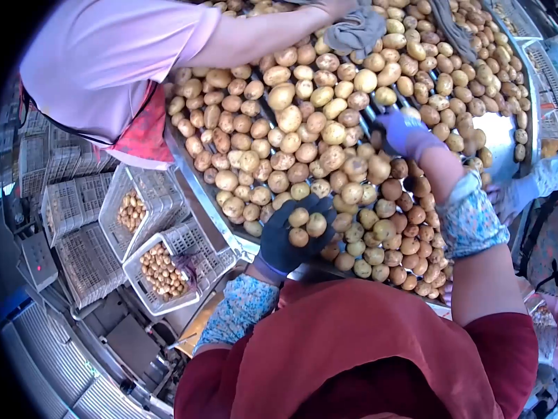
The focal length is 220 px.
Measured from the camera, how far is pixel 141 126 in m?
0.364

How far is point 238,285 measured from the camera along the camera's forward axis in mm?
332

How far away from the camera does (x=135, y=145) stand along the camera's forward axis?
0.393 m

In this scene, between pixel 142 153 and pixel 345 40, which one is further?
pixel 142 153

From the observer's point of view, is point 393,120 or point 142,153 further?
point 142,153

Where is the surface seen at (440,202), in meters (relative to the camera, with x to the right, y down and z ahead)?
(0.217, -0.012, 0.230)

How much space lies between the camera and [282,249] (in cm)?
34.3

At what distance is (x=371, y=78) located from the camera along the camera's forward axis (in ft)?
1.111

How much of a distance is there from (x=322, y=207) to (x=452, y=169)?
0.207 metres

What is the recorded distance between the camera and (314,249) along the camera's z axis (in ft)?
1.157

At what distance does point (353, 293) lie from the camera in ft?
0.833

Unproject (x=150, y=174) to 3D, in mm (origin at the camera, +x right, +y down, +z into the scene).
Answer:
(-675, -185, 959)

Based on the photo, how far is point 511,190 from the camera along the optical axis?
274 millimetres

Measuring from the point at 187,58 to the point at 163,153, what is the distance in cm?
38.7

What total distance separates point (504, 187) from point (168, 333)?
2662 millimetres

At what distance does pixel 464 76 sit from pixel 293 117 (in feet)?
1.343

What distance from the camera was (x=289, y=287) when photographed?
469 mm

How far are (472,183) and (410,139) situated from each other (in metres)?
0.116

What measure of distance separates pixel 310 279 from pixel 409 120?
0.379 m

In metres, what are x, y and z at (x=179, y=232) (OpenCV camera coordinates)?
(-0.477, 0.103, 0.938)
